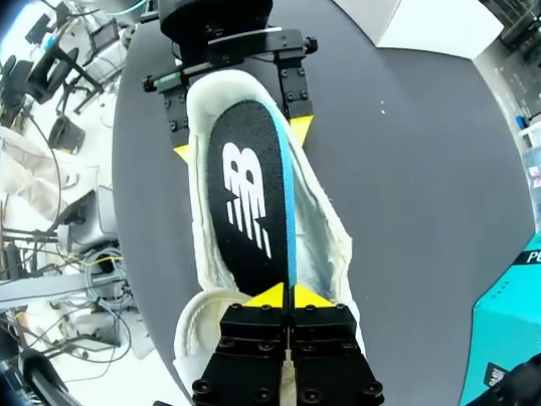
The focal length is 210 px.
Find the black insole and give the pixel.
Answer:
[243,192]

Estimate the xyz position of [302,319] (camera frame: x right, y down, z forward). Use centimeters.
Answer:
(1.2, 4.7, 7.7)

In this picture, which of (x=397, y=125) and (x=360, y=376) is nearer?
(x=360, y=376)

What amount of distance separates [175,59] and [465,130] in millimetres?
448

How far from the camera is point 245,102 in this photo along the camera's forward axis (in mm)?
114

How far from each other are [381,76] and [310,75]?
0.328 ft

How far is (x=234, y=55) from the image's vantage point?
0.135 m

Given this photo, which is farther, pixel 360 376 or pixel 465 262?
pixel 465 262

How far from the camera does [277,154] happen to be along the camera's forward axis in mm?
104

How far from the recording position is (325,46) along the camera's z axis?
0.231 meters

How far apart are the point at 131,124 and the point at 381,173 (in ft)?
1.053

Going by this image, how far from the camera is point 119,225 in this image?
213 mm

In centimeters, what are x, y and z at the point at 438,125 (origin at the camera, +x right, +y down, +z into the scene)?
(22.3, -10.9, 20.6)

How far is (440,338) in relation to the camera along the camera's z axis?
166 millimetres

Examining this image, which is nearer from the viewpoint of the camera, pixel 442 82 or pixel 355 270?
pixel 355 270

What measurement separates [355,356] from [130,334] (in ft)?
3.072

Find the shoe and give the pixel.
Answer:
(324, 244)

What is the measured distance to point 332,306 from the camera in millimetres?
86

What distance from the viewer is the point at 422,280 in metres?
0.182
